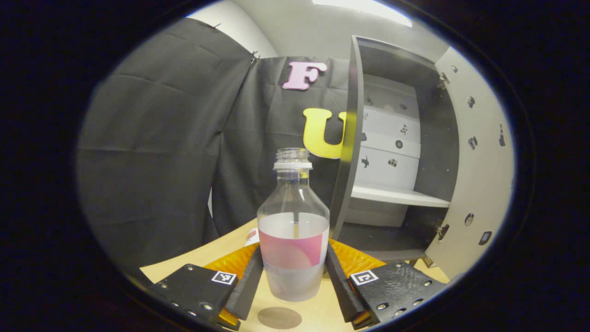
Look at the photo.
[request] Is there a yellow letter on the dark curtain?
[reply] Yes, a yellow letter is visible against the dark fabric.
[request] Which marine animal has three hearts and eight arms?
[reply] The octopus
[request] What's the depth of the wooden table at column 228, row 248 in this frame?
[reply] Approximately 44.3 cm.
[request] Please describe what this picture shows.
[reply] A fisheye view shows a two-fingered gripper at a clear plastic container with a pink label, in front of dark fabric with decorative letters and an open cabinet.
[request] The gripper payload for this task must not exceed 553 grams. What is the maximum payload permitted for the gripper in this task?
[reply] 553 grams
[request] How much distance lies between the dark cabinet at column 392, row 139 and the spot at column 398, row 196, point to point?
[reply] Estimated: 35.5 cm.
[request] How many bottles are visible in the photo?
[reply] One bottle
